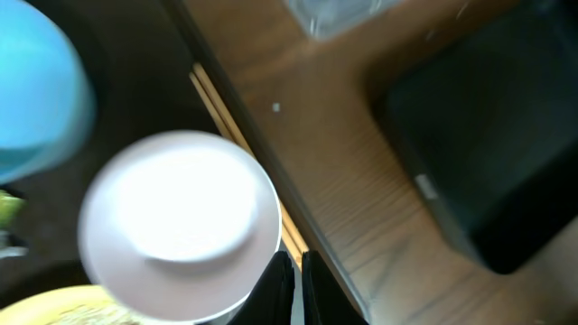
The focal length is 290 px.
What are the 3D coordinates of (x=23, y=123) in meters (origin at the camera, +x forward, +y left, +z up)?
(0.210, 0.194, 0.029)

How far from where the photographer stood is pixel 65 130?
0.174 metres

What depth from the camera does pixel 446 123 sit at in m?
0.278

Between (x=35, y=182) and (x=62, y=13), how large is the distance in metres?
0.130

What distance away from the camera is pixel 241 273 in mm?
193

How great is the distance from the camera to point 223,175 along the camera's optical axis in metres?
0.196

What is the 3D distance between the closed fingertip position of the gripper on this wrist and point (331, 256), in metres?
0.163

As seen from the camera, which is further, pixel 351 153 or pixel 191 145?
pixel 351 153

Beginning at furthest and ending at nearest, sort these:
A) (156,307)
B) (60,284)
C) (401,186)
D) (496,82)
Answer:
(496,82), (401,186), (60,284), (156,307)

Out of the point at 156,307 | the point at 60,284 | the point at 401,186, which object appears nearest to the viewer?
the point at 156,307

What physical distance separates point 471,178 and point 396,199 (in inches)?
3.19

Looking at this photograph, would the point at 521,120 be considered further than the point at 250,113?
Yes

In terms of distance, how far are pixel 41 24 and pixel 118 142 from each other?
85 millimetres

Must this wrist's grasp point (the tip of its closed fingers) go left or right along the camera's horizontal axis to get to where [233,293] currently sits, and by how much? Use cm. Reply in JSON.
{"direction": "left", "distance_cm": 3.6}

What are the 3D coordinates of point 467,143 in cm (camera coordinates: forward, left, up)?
(28.0, -16.9, 1.9)

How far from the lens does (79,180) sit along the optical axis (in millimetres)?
215

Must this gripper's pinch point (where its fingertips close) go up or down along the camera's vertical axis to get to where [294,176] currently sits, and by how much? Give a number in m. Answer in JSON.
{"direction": "up", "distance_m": 0.023}

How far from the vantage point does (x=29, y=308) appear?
0.193 metres

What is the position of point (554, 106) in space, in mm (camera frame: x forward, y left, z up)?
(303, -275, 59)

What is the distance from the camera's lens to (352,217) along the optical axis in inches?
10.05

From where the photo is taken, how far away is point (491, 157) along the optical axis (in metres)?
0.284

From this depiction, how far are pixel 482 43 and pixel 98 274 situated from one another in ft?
1.251

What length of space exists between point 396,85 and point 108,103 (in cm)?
24.1

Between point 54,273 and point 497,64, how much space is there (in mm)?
427

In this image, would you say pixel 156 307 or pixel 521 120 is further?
pixel 521 120

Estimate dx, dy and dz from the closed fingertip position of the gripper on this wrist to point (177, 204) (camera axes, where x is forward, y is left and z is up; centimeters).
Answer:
(10.1, 7.6, 0.6)

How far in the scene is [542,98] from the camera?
0.301 meters
